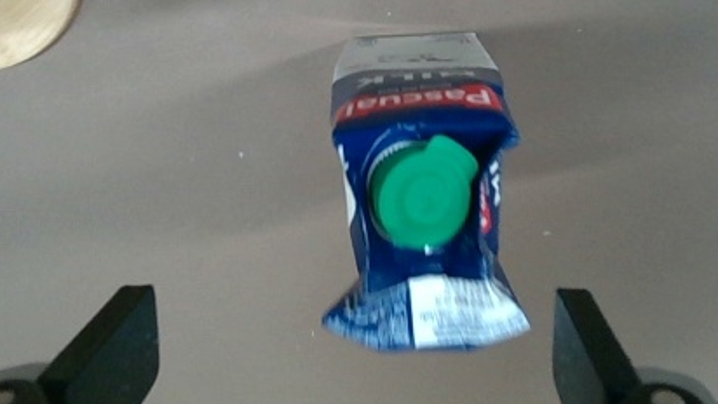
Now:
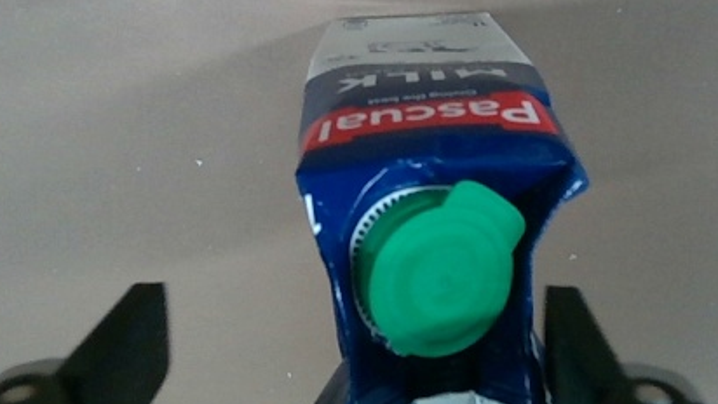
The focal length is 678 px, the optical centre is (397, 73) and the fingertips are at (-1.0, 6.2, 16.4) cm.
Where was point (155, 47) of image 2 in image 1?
[207, 61]
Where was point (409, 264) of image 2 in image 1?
[403, 188]
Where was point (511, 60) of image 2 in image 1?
[482, 66]
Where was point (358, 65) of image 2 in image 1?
[370, 70]
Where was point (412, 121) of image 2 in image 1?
[406, 102]
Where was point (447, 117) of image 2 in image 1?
[429, 100]
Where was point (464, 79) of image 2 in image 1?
[444, 77]
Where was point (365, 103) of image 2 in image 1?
[376, 93]
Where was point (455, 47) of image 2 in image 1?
[443, 58]
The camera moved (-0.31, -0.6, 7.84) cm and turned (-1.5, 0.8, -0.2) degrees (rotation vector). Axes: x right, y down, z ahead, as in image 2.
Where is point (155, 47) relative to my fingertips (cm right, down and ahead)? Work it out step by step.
In image 1: (207, 61)
Lens distortion: small
Corrected for the turn = (207, 61) rotated by (1.5, -0.8, 0.2) degrees = (197, 42)
Parallax in x = 197 - 155 = 42 px
Pixels from centre = 197 - 397 = -200 px
Depth = (focal length · move right - pixels from centre · move ahead) / parallax = (678 · (-0.31) - (-200) · 7.84) / 42 = (-210.18 - (-1568)) / 42 = 1357.82 / 42 = 32.3 cm
Right of the camera = (x - centre x) · depth / focal length = (155 - 397) · 32.3 / 678 = -11.5 cm
Down from the camera = (y - centre y) · depth / focal length = (47 - 73) · 32.3 / 678 = -1.2 cm
Offset = (right, down, depth) - fingertips = (-11.5, -1.2, 32.3) - (-1.0, 6.2, 16.4) = (-10.5, -7.4, 15.9) cm
Would the fingertips close on that exact spot? no
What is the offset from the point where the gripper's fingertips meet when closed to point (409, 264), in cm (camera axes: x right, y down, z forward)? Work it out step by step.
In image 1: (403, 188)
Lens distortion: small
Corrected for the turn = (403, 188) rotated by (1.5, -0.8, 0.2) degrees = (393, 170)
Parallax in y = 170 - 264 = -94 px
Pixels from centre = 170 - 73 = 97 px
Depth = (focal length · move down - pixels from centre · move ahead) / parallax = (678 · (-0.6) - 97 · 7.84) / (-94) = (-406.8 - 760.48) / (-94) = -1167.28 / (-94) = 12.4 cm
Right of the camera = (x - centre x) · depth / focal length = (409 - 397) · 12.4 / 678 = 0.2 cm
Down from the camera = (y - centre y) · depth / focal length = (264 - 73) · 12.4 / 678 = 3.5 cm
Offset = (right, down, depth) - fingertips = (0.2, 3.5, 12.4) - (-1.0, 6.2, 16.4) = (1.2, -2.7, -4.0) cm
Would the fingertips close on that exact spot? no
